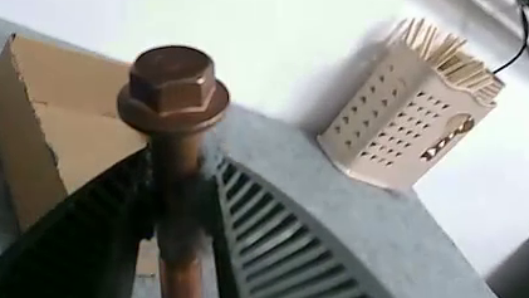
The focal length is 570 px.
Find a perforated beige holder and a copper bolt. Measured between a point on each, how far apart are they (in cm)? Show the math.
Perforated beige holder: pixel (410, 113), depth ≈ 67.0 cm
Copper bolt: pixel (175, 157), depth ≈ 11.1 cm
Gap in the image plane ≈ 25.8 cm
Depth gap = 67.0 - 11.1 = 55.9 cm
Total distance = sqrt(gap in the image plane^2 + depth gap^2) = sqrt(25.8^2 + 55.9^2) = 61.6 cm
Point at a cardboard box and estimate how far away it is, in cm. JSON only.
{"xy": [52, 120], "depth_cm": 40.8}
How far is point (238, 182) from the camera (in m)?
0.114
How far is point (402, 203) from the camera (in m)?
0.728
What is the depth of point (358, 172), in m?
0.693
